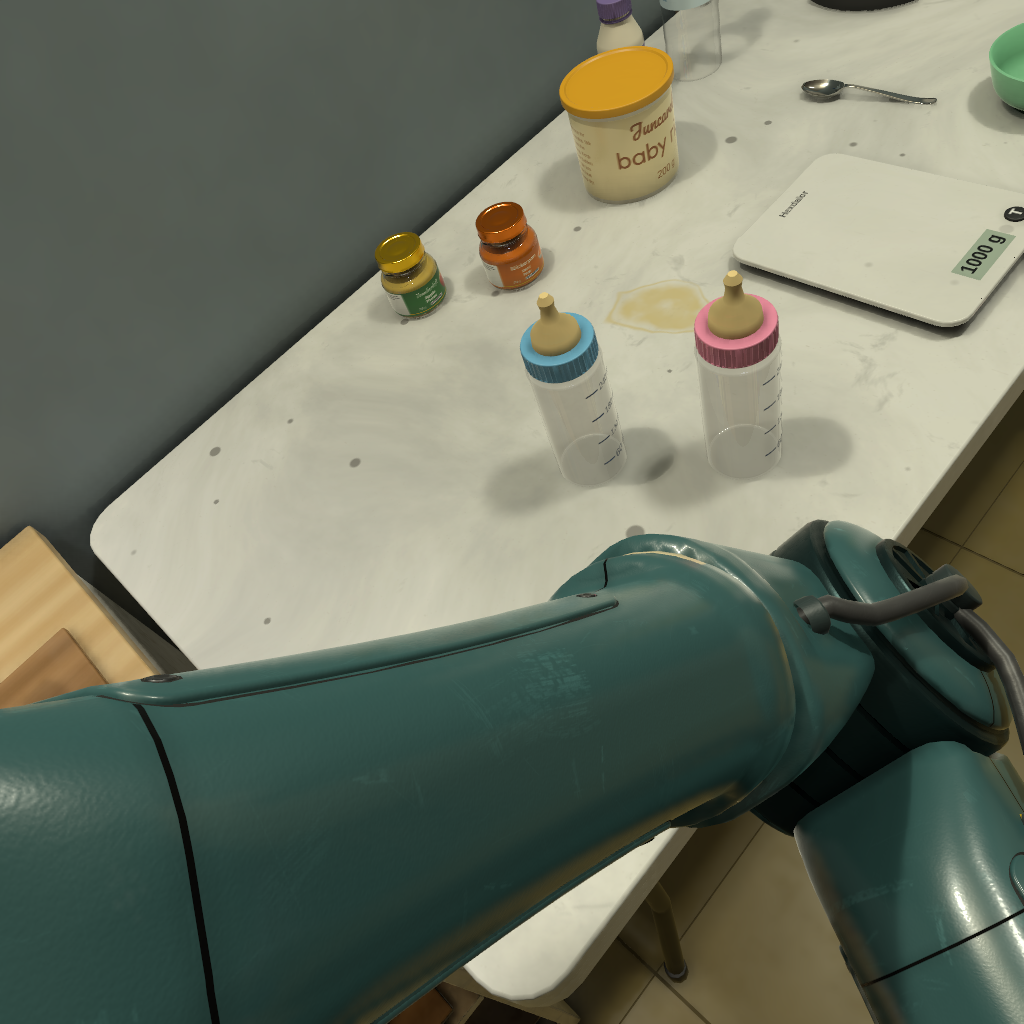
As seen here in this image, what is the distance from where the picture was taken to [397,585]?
0.67 m

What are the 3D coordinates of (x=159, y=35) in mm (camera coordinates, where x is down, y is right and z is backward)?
(-392, -290, -677)

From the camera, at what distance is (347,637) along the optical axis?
0.65 meters

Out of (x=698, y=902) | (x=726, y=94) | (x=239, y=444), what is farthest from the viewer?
(x=698, y=902)

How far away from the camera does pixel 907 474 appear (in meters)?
0.60

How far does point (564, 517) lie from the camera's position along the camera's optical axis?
2.177 ft

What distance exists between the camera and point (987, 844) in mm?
202

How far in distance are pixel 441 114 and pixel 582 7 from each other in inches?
9.54

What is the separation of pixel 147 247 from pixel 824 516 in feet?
2.06

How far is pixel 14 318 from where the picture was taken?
0.69 metres

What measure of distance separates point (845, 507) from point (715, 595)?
46.8 cm

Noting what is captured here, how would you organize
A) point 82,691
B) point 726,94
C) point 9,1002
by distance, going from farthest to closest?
point 726,94
point 82,691
point 9,1002

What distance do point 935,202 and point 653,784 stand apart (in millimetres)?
761

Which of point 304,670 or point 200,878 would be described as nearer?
point 200,878

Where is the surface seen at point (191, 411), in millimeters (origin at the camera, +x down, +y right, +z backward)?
(-104, -333, -854)

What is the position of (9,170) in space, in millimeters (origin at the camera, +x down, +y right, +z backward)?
(-268, -394, -645)

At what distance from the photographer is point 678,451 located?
67.1 cm

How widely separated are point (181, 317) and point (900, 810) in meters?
0.77

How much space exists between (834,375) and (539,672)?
622mm

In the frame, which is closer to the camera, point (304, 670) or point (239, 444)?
point (304, 670)

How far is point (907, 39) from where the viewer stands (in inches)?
35.96

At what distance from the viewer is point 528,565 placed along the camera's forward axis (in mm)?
646

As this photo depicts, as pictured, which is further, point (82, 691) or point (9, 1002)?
point (82, 691)
